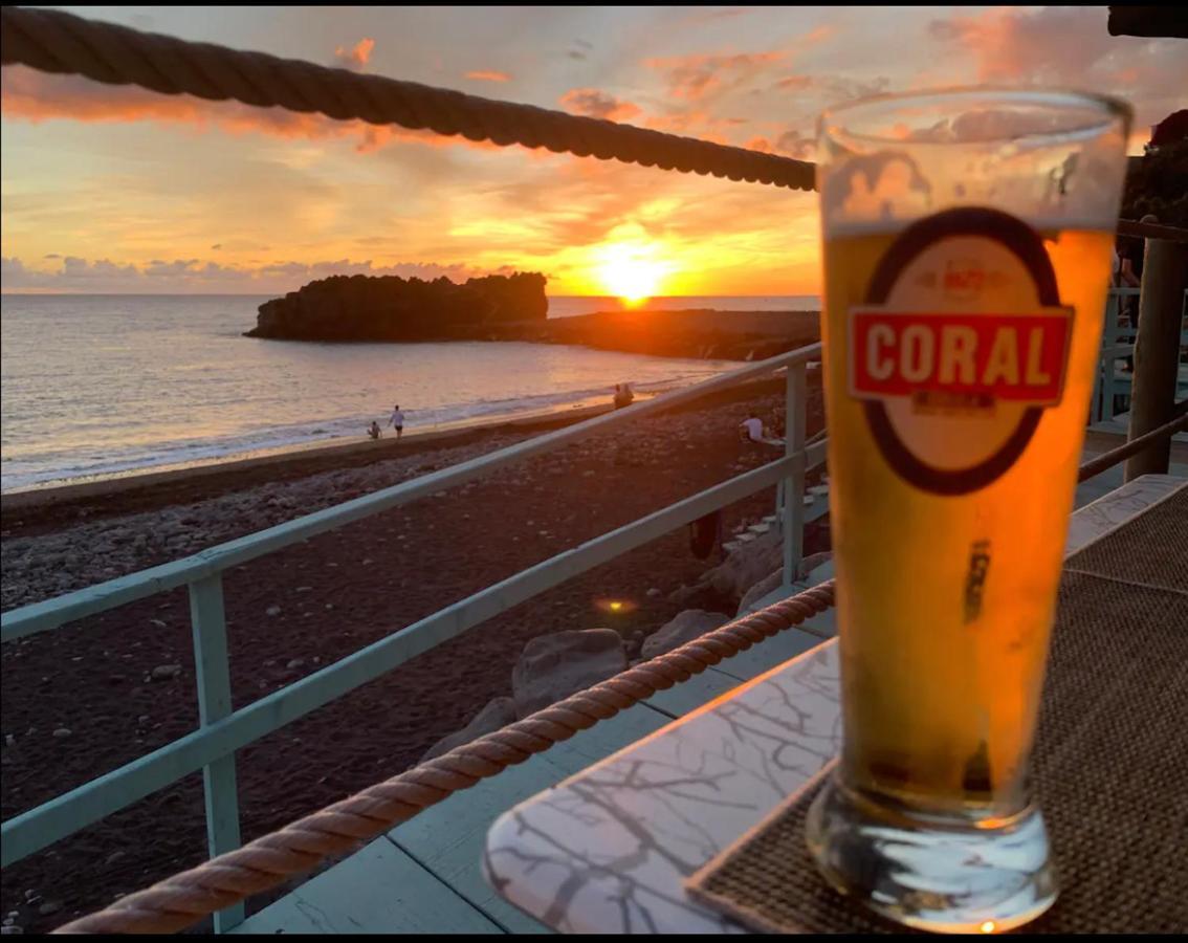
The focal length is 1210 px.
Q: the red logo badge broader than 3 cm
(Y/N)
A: Y
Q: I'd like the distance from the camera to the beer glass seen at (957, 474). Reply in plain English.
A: Along the camera's viewing axis, the beer glass seen at (957, 474) is 28.5 cm out.
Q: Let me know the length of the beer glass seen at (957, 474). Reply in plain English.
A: The physical length of the beer glass seen at (957, 474) comes to roughly 20.1 cm.
